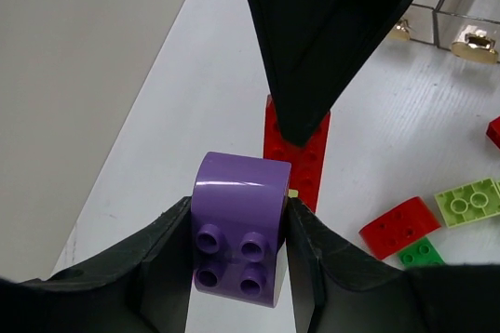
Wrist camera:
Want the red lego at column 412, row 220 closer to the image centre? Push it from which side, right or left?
Right.
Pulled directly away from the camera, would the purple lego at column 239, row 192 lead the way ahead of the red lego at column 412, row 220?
No.
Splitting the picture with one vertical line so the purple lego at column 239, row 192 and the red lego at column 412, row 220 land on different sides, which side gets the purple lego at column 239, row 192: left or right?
Left.
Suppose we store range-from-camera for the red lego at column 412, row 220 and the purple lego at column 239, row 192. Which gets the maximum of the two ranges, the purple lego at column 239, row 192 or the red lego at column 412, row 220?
The red lego.
